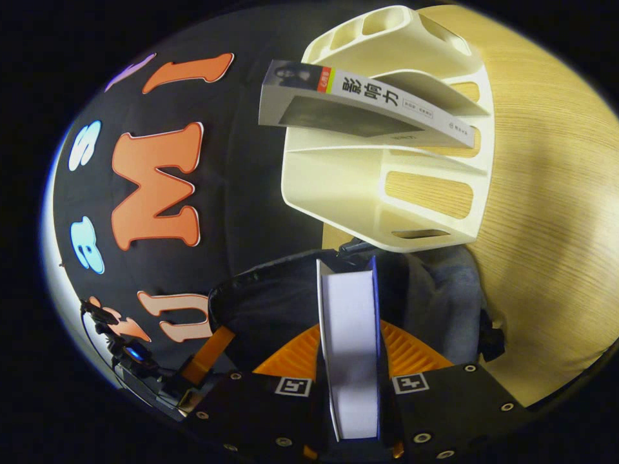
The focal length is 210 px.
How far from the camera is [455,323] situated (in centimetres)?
14.4

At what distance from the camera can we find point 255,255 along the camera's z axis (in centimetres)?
63.7

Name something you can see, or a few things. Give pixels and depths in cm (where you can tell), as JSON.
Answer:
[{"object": "blue-covered book", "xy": [348, 341], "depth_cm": 10.6}, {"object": "table", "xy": [561, 212]}]

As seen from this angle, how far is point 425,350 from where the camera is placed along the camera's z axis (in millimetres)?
82

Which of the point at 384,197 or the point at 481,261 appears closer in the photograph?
the point at 481,261

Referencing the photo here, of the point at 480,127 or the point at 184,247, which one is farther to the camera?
the point at 184,247

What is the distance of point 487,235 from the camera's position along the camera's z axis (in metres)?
0.163

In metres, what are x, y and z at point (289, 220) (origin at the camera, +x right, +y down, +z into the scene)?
(-0.062, -0.040, 0.645)

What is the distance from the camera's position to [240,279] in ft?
0.771

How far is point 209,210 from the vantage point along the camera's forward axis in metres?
0.518

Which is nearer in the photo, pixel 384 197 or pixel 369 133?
pixel 369 133

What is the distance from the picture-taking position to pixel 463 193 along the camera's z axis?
190 mm

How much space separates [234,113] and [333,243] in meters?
0.536

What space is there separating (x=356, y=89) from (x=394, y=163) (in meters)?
0.218

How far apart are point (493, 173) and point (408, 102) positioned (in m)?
0.127

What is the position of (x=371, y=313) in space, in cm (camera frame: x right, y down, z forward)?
(3.6, 5.6, 11.1)

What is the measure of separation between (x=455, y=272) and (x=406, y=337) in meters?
0.113

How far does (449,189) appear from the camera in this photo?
8.24 inches
